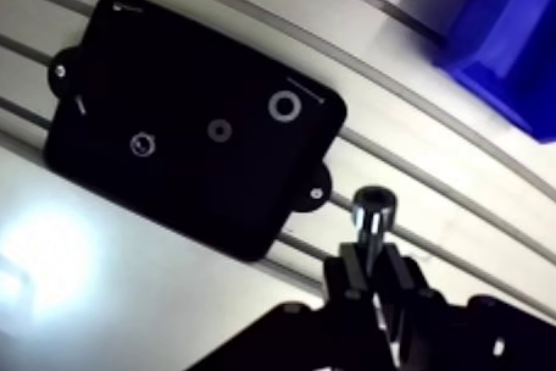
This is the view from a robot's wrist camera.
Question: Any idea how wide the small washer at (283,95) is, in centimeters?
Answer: 2.4

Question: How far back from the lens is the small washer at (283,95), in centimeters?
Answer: 33.2

